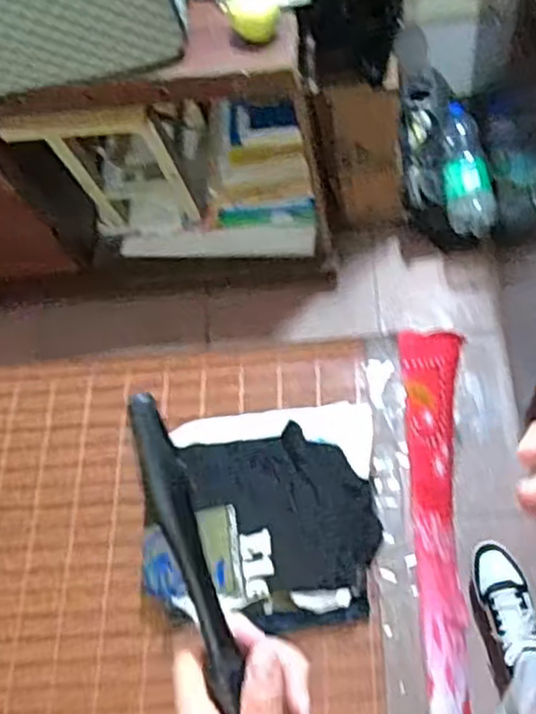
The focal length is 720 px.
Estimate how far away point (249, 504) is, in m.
0.935
